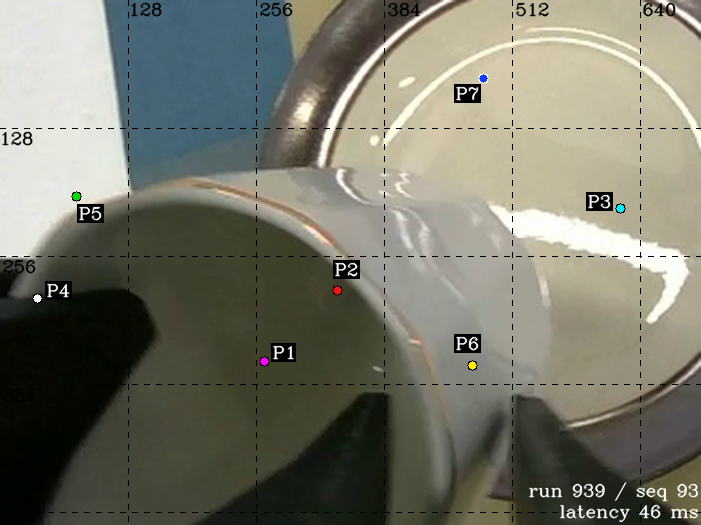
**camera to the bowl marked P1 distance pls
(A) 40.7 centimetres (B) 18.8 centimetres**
(B) 18.8 centimetres

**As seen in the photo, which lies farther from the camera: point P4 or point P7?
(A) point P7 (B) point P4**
(A) point P7

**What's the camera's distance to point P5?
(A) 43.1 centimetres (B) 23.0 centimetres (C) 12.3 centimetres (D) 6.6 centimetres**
(A) 43.1 centimetres

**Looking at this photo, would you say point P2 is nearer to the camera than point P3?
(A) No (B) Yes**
(B) Yes

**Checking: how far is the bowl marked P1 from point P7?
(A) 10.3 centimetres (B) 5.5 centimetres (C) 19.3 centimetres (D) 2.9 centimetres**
(C) 19.3 centimetres

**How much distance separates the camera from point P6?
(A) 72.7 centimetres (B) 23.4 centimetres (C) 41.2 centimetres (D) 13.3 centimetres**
(D) 13.3 centimetres

